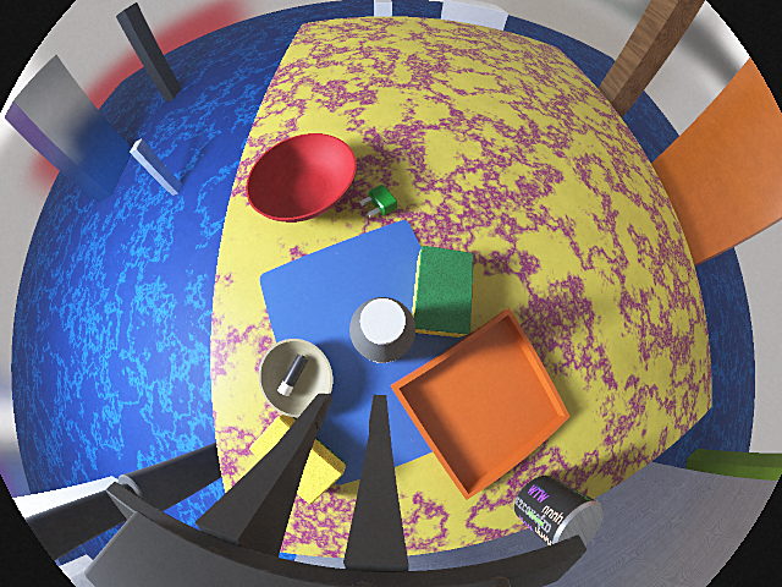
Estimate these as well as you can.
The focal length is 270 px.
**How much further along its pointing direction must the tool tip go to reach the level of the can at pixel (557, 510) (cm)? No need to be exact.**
3 centimetres

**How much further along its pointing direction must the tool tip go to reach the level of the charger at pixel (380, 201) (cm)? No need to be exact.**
23 centimetres

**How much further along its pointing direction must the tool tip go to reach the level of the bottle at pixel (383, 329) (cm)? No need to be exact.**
5 centimetres

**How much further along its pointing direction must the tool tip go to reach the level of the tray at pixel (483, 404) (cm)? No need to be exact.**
15 centimetres

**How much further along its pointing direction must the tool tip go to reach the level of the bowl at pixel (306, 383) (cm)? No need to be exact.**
15 centimetres

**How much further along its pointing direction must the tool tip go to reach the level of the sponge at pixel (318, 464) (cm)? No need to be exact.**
9 centimetres

